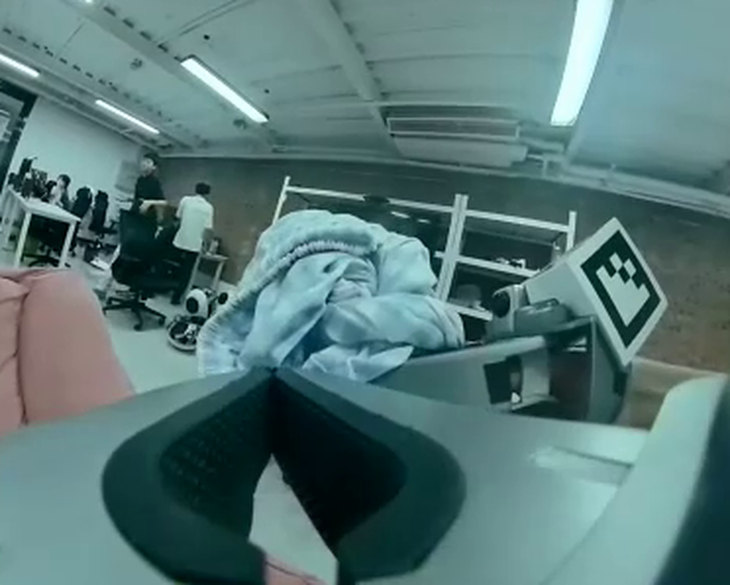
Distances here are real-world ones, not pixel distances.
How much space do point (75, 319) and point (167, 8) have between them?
2.946 m

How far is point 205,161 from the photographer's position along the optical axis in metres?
4.231

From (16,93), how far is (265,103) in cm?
454.4

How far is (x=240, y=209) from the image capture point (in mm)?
4154

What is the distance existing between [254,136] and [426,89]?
2644mm

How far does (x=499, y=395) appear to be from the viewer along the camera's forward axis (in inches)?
5.63

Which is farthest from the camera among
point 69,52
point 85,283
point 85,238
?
point 85,238

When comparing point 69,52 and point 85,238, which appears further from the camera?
point 85,238

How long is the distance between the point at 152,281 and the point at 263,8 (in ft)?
9.042

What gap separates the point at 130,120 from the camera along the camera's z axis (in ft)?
10.224

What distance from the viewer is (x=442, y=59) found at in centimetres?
206.5

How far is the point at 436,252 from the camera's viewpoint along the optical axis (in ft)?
9.371

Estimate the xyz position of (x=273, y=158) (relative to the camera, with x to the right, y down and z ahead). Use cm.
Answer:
(-131.6, -204.3, 404.3)

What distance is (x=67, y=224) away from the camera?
2.135 meters

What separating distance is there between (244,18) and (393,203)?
220.5cm

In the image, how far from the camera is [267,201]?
404.8 cm

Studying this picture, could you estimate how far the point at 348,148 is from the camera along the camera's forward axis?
3.751 metres

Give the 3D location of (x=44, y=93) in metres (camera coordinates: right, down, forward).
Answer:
(-4.930, -3.054, 2.164)

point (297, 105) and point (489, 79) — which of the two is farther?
point (297, 105)

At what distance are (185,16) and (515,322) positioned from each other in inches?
125.76

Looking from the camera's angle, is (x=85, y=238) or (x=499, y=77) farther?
(x=85, y=238)

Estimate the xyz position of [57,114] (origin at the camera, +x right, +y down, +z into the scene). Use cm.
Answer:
(-488.4, -279.3, 253.4)

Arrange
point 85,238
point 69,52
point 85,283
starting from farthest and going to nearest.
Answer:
1. point 85,238
2. point 69,52
3. point 85,283
